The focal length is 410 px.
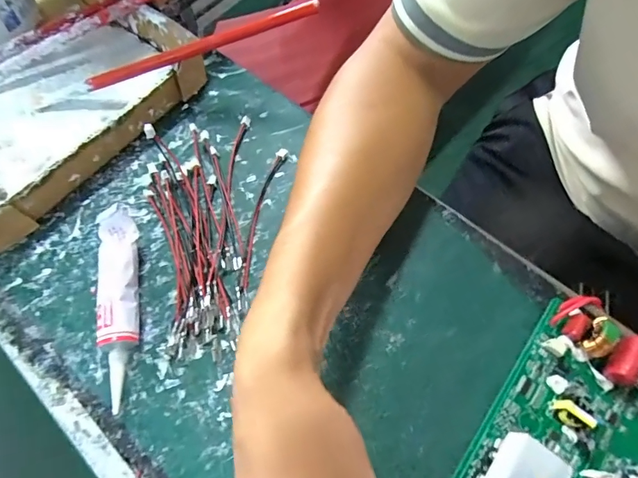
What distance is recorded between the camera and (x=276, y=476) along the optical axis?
166mm

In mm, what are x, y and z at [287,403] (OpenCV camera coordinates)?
(-14, 68, 175)

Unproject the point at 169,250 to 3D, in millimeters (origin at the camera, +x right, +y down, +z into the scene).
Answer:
(-111, 8, 301)

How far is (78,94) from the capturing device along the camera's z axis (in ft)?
1.140

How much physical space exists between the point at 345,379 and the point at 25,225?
258mm

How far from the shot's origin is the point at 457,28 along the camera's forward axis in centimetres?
24.4

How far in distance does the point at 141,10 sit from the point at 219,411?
1.155 feet

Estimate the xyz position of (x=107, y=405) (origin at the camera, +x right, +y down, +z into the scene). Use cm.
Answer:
(-13.6, 10.6, 26.1)

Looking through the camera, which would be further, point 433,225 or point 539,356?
point 433,225

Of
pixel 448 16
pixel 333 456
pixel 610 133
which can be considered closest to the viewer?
pixel 333 456

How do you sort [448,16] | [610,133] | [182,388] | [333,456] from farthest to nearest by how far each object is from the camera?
[610,133] → [182,388] → [448,16] → [333,456]

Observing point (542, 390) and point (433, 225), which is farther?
point (433, 225)

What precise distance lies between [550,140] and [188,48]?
38.9 cm

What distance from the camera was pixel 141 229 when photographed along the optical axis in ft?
1.009

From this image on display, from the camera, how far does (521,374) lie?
268mm

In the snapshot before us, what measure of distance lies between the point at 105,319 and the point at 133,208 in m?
0.095

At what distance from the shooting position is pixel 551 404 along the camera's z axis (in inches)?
10.28

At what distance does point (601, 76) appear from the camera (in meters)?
0.274

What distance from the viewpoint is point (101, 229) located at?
0.980 feet

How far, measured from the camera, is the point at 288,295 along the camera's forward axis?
19.8 centimetres

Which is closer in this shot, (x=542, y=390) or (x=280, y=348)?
(x=280, y=348)

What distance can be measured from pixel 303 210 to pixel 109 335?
0.147m

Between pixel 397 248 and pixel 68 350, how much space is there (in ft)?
0.783
